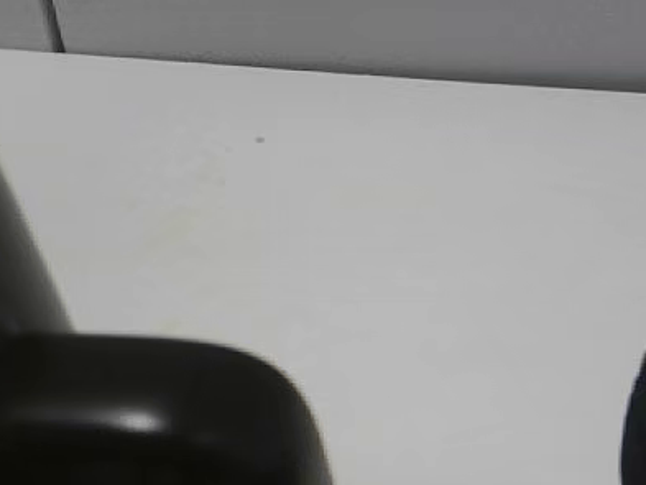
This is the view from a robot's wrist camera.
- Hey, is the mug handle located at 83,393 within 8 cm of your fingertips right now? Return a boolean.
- true
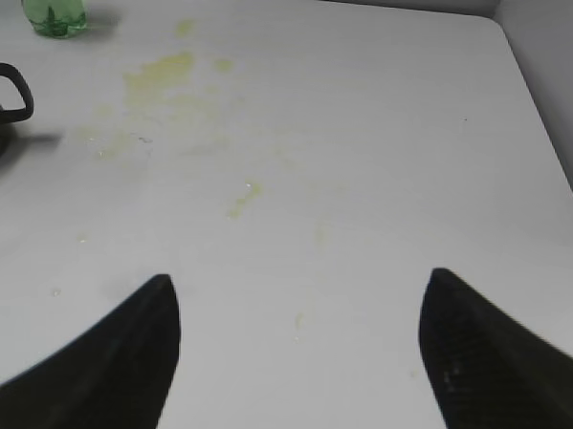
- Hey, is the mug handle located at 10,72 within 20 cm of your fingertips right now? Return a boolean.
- false
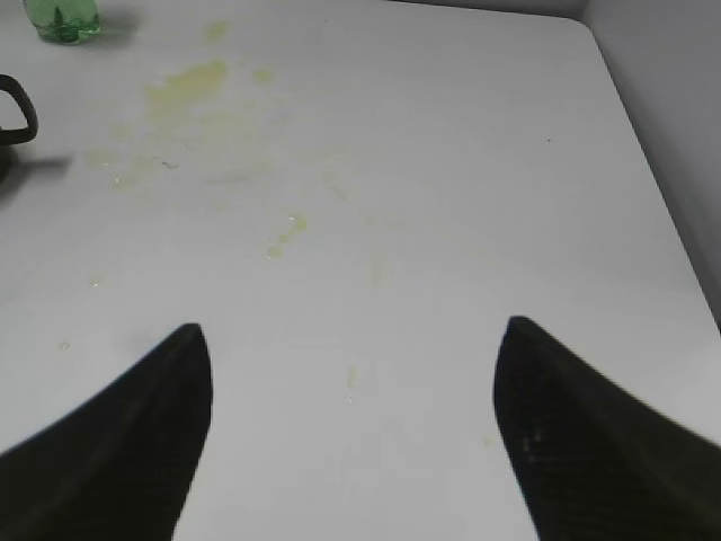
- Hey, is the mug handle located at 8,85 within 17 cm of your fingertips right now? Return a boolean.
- false
